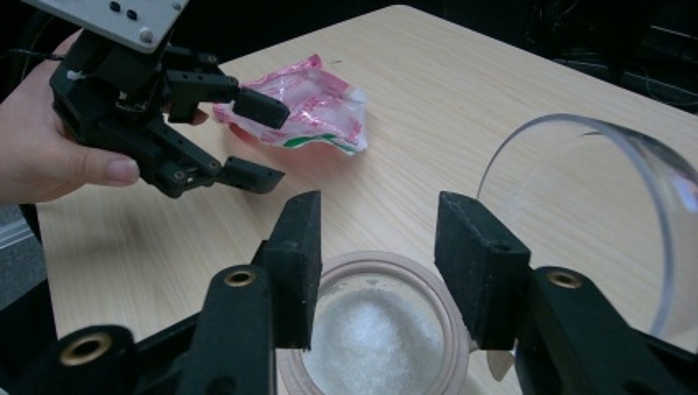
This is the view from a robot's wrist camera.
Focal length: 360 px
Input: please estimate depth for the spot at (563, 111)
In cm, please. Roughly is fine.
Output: Approximately 40 centimetres.
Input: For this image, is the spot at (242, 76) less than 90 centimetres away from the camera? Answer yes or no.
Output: Yes.
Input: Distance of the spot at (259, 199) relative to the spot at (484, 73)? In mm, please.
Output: Approximately 332 millimetres.
